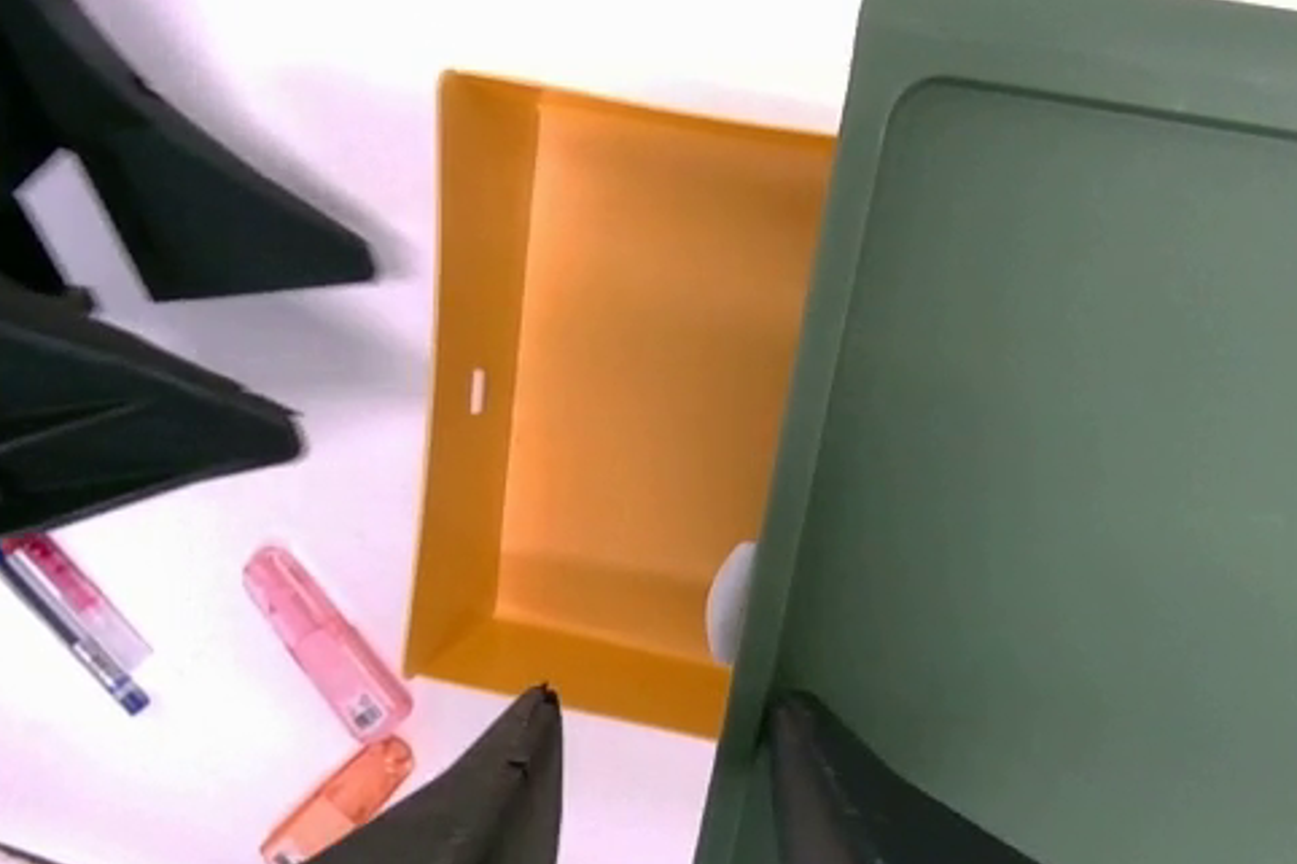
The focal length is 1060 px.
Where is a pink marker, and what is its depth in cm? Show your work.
Location: (361, 690)
Edges: (258, 551), (392, 729)
Apparent size = √((392 − 258)² + (729 − 551)²) = 223 px
True size ≈ 8.6 cm
Distance = focal length × true size ÷ apparent size = 1060 × 8.6 ÷ 223 = 40.9 cm
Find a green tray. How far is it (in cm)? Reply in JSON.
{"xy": [1144, 542], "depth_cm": 13.4}
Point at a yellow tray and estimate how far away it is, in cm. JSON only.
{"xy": [625, 246], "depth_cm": 34.9}
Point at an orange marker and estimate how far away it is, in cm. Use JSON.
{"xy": [375, 773], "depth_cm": 42.3}
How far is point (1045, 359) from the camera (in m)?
0.129
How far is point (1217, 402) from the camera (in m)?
0.128
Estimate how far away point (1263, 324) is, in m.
0.125
